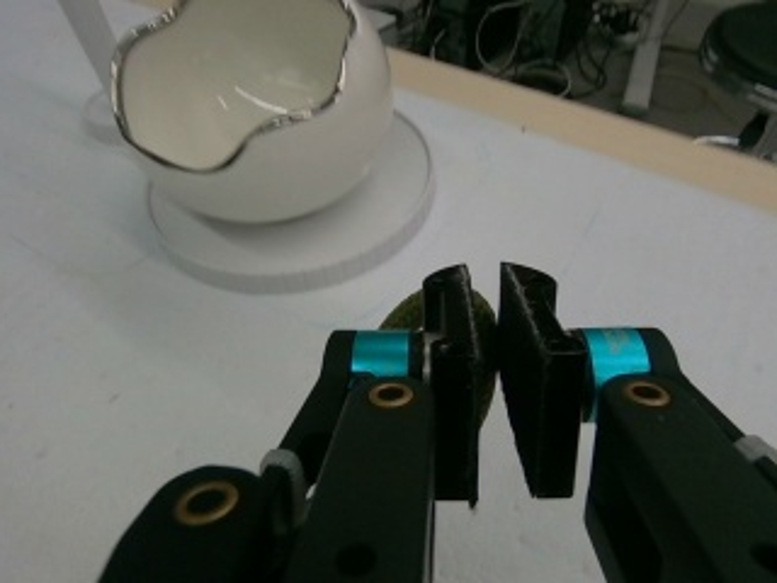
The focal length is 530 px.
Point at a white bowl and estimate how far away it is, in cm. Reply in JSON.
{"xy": [253, 100], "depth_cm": 29.0}
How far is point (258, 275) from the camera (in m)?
0.263
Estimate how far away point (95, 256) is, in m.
0.286
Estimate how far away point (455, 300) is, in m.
0.092
